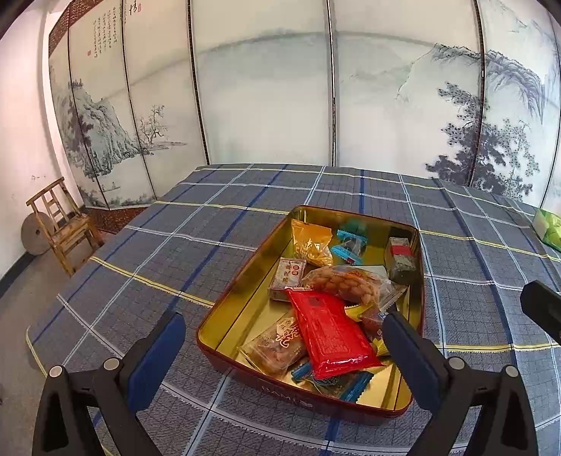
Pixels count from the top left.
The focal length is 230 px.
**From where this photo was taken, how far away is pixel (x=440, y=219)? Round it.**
38 cm

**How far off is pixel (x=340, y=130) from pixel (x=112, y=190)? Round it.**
142 cm

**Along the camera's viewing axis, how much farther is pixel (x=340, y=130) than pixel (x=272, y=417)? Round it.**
55 cm

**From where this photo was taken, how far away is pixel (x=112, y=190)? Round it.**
126 cm

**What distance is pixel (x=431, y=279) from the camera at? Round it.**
26 cm

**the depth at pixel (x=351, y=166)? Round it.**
75 cm

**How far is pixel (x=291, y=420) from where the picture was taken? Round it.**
14 cm

